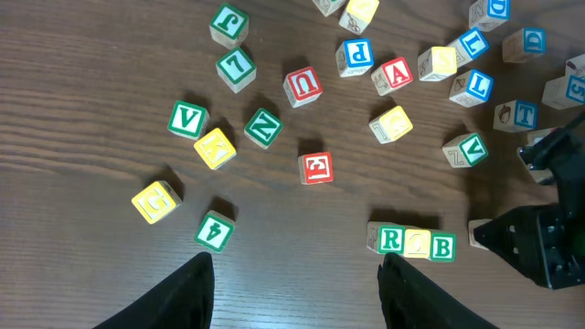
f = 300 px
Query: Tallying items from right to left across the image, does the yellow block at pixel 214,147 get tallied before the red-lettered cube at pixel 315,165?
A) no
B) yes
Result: A
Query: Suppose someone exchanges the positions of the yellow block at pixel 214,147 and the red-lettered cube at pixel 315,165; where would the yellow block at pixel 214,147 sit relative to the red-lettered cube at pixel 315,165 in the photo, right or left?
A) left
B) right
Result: B
